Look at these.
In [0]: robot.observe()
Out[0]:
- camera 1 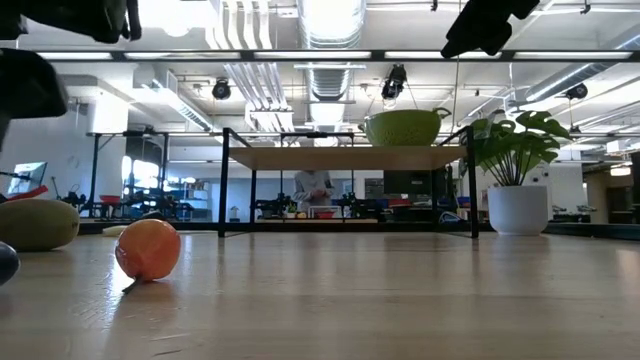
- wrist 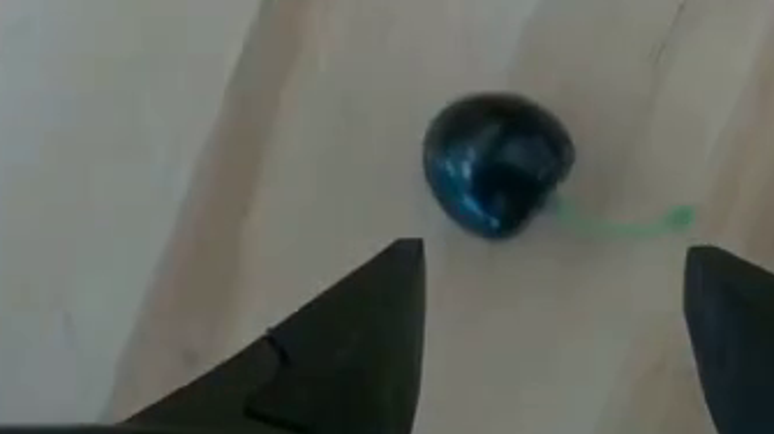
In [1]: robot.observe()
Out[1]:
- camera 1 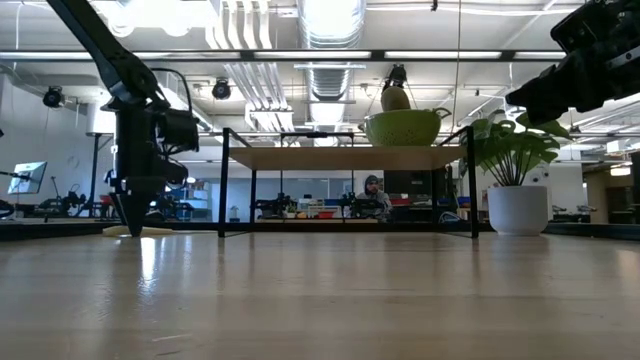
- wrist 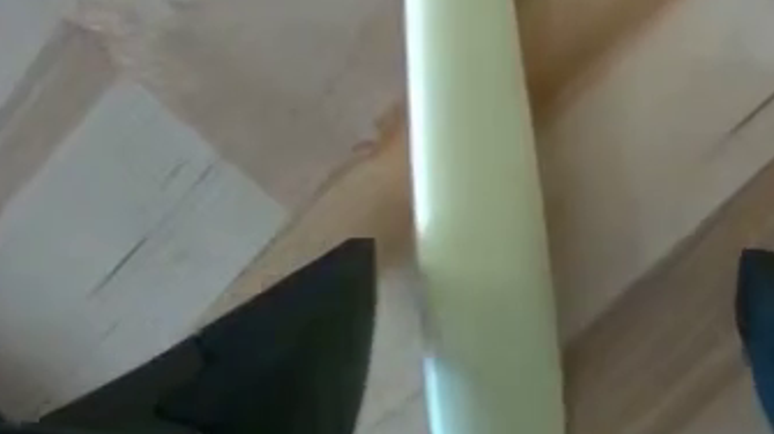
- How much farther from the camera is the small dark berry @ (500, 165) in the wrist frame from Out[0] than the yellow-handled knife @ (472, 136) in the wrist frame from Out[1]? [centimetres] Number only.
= 3.3
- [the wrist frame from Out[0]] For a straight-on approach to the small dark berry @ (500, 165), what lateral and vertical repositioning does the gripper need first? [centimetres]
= left 0.8, up 0.8
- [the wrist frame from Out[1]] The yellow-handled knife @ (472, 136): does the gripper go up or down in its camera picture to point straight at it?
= up
